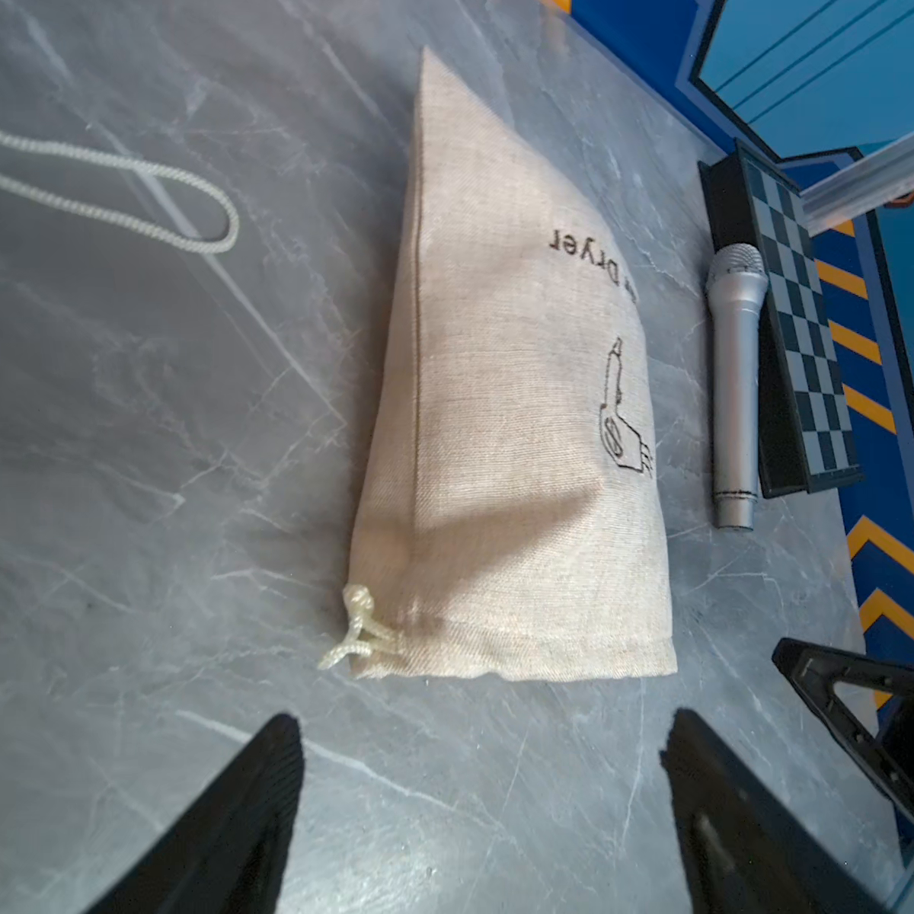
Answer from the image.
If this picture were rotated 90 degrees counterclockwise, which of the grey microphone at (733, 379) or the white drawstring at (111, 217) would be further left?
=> The white drawstring
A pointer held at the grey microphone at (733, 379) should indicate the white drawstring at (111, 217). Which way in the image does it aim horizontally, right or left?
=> Left
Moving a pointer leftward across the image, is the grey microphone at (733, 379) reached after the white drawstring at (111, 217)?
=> No
